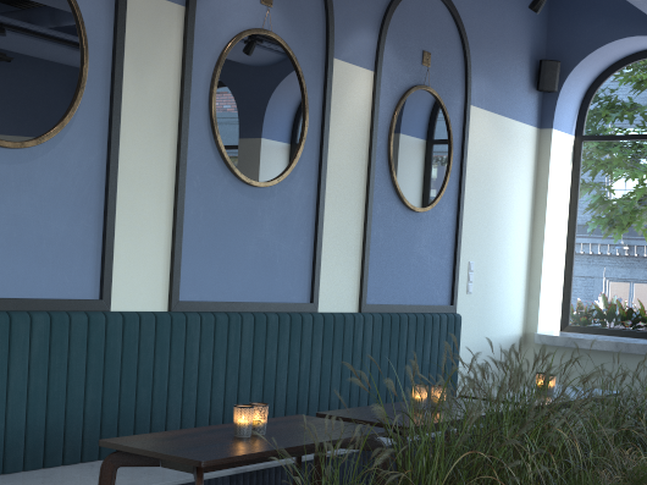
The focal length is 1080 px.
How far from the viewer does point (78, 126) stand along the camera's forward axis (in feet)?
16.2

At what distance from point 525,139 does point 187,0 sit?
411 cm

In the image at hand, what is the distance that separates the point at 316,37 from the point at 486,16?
7.25ft

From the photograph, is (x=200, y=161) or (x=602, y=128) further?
(x=602, y=128)

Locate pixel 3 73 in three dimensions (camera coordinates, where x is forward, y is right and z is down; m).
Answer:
(4.58, -1.35, -0.71)

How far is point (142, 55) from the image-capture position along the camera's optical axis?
5268 mm

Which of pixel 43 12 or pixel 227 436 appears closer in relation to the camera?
pixel 227 436

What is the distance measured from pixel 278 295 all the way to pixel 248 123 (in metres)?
1.00

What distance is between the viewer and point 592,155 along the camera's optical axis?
9344mm

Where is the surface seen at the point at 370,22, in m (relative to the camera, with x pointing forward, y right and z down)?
(6.91, 0.29, -1.37)

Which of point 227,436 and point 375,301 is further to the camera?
point 375,301

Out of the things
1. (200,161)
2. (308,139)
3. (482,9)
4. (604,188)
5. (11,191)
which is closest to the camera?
(11,191)

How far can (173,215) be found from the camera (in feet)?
18.0

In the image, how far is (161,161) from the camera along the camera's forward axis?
540cm

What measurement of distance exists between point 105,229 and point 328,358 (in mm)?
1960

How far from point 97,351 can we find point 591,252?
18.0ft

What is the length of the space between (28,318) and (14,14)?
1.29 metres

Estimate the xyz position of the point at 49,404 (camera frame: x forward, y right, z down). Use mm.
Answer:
(4743, -1217, 720)

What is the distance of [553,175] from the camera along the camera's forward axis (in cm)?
911

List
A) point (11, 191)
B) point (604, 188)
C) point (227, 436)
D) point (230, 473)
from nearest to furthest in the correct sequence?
1. point (227, 436)
2. point (11, 191)
3. point (230, 473)
4. point (604, 188)

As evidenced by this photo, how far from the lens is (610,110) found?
928 centimetres

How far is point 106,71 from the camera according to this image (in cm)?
508

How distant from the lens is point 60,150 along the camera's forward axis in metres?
4.86
